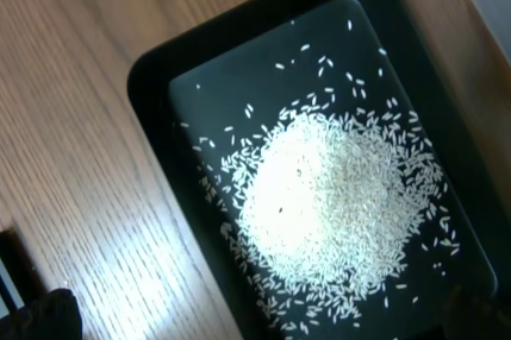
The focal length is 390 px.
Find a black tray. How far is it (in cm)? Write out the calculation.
Position in the image: (206, 74)
Edges: (206, 259), (466, 132)
Span in pixels = sqrt((466 - 206)^2 + (259 - 132)^2) = 289 px
True span: about 19.7 cm
Depth = focal length * true span / span in pixels = 390 * 19.7 / 289 = 26.6 cm
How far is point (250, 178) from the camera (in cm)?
28.5
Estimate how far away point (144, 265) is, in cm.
29.3
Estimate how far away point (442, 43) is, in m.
0.280
